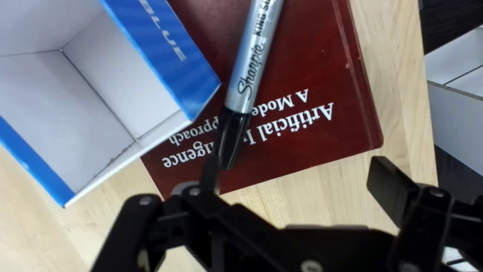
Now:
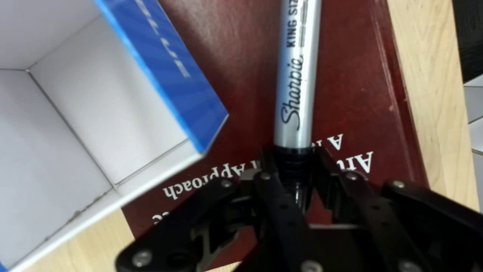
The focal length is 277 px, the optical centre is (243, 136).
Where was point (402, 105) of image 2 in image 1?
[357, 63]
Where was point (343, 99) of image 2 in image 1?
[307, 60]
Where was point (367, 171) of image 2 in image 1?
[329, 119]
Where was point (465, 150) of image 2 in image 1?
[422, 98]
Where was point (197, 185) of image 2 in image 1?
[194, 134]
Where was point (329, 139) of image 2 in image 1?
[297, 93]
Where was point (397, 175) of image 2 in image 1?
[353, 122]
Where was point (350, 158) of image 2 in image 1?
[315, 109]
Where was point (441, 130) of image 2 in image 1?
[401, 82]
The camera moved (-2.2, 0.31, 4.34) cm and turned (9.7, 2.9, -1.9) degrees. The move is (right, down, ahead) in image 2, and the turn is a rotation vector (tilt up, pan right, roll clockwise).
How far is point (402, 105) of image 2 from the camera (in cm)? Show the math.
Match in image 1: (357, 63)
Lens distortion: small
With the camera's turn undone = (357, 63) rotated by (-9.7, -2.9, 1.9) degrees = (339, 116)
Parallax in x = 339 - 402 = -63 px
Pixels from centre = 339 - 243 = 96 px
Depth = (focal length * move right - pixels from centre * move ahead) / parallax = (277 * (-2.2) - 96 * 4.34) / (-63) = (-609.4 - 416.64) / (-63) = -1026.04 / (-63) = 16.3 cm
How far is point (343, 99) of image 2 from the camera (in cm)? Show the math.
Match in image 1: (307, 60)
Lens distortion: small
With the camera's turn undone = (307, 60) rotated by (-9.7, -2.9, 1.9) degrees = (292, 111)
Parallax in x = 292 - 343 = -51 px
Pixels from centre = 292 - 243 = 49 px
Depth = (focal length * move right - pixels from centre * move ahead) / parallax = (277 * (-2.2) - 49 * 4.34) / (-51) = (-609.4 - 212.66) / (-51) = -822.06 / (-51) = 16.1 cm
